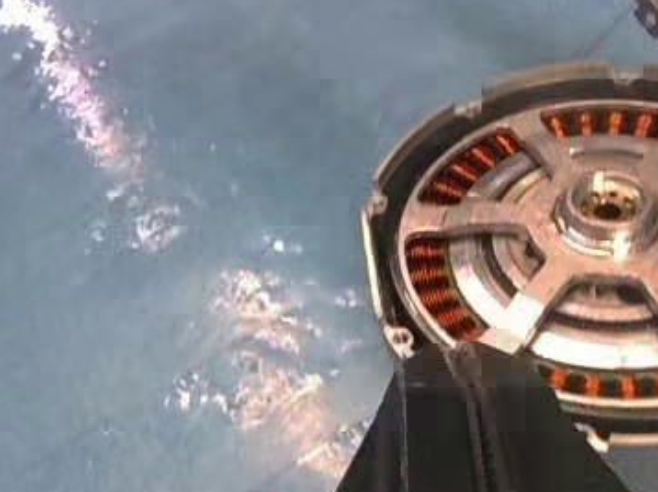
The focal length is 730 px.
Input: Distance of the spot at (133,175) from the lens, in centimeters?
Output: Approximately 23.6 cm.
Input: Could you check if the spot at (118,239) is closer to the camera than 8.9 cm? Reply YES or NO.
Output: NO.
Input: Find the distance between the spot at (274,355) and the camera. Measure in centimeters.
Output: Approximately 17.9 cm.
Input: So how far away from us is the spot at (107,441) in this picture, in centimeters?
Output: Approximately 17.4 cm.
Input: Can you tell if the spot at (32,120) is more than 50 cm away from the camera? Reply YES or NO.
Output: NO.
